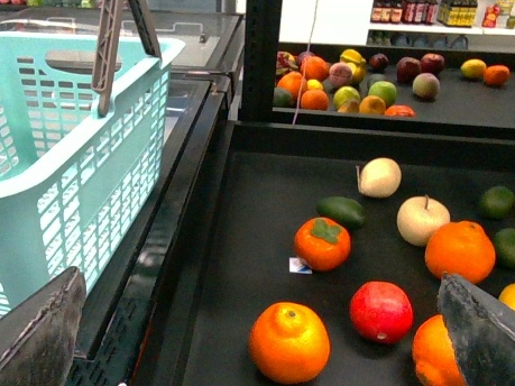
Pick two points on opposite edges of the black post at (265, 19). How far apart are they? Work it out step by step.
Physical size: about 7.3 cm
Endpoints: (246, 18), (279, 20)
Apparent size = sqrt((279 - 246)^2 + (20 - 18)^2) = 33 px
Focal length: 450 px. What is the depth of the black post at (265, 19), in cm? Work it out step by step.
Depth = focal length * physical size / apparent size = 450 * 7.3 / 33 = 99.5 cm
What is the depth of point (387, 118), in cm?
110.5
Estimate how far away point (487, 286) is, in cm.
68.2
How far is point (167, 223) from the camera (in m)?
0.547
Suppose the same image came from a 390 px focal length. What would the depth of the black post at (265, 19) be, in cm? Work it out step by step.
Depth = focal length * physical size / apparent size = 390 * 7.3 / 33 = 86.3 cm
